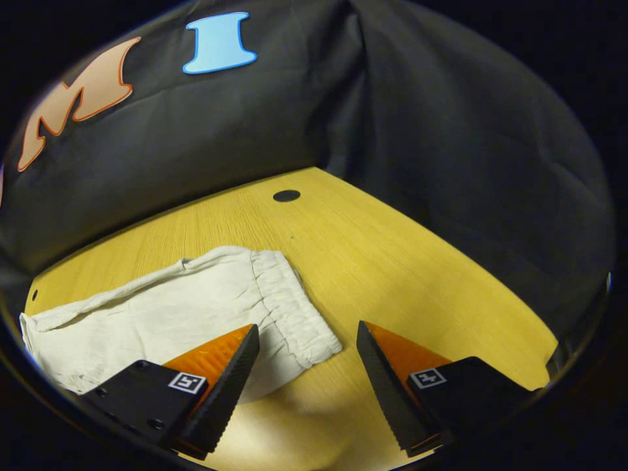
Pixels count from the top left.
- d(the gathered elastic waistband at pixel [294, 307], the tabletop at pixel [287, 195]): 29.1 cm.
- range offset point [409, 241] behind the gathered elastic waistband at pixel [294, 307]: 9.5 cm.
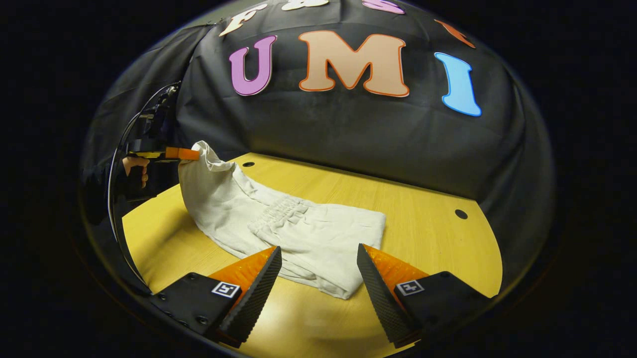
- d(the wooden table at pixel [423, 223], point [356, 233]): 21.0 cm.
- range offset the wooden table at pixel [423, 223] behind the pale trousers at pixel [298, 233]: 5.0 cm.
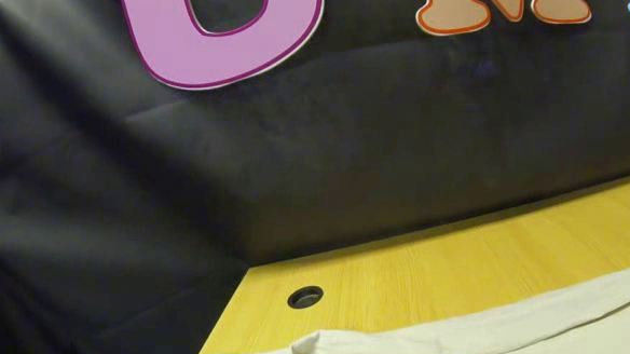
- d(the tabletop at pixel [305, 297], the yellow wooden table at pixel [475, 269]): 23.7 cm.
